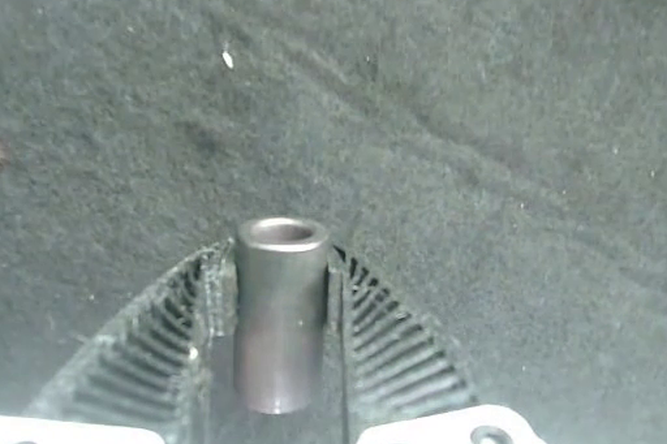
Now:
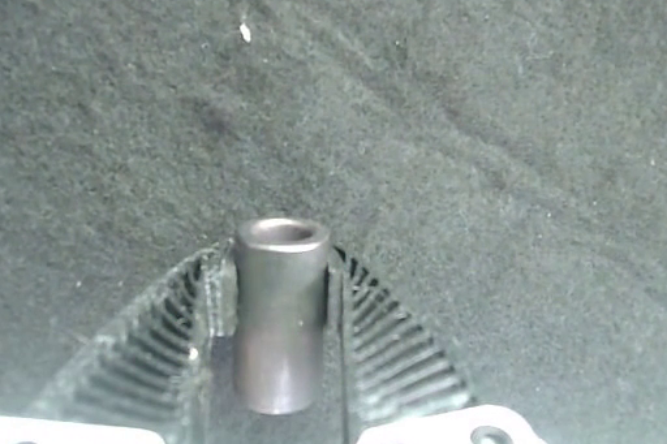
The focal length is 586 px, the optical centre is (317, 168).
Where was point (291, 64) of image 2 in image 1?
[272, 85]
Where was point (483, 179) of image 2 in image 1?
[457, 176]
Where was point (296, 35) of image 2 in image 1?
[275, 59]
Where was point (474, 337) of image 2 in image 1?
[460, 323]
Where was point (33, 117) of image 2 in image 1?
[42, 150]
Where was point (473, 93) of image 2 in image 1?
[441, 99]
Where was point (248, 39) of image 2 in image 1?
[231, 65]
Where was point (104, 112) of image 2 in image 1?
[106, 140]
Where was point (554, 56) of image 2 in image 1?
[514, 60]
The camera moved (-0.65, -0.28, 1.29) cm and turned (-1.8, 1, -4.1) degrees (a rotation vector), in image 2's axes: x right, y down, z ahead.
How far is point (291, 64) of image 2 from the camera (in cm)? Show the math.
Same point in image 1: (272, 85)
Lens distortion: small
Without the rotation = (272, 85) rotated by (1.8, -1, 4.1) degrees = (268, 63)
Parallax in x = 268 - 291 = -23 px
Pixels from centre = 268 - 317 = -49 px
Depth = (focal length * move right - pixels from centre * move ahead) / parallax = (586 * (-0.65) - (-49) * 1.29) / (-23) = (-380.9 - (-63.21)) / (-23) = -317.69 / (-23) = 13.8 cm
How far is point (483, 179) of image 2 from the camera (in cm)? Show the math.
Same point in image 1: (457, 176)
Lens distortion: small
Without the rotation = (457, 176) rotated by (1.8, -1, 4.1) degrees = (446, 167)
Parallax in x = 446 - 483 = -37 px
Pixels from centre = 446 - 317 = 129 px
Depth = (focal length * move right - pixels from centre * move ahead) / parallax = (586 * (-0.65) - 129 * 1.29) / (-37) = (-380.9 - 166.41) / (-37) = -547.31 / (-37) = 14.8 cm
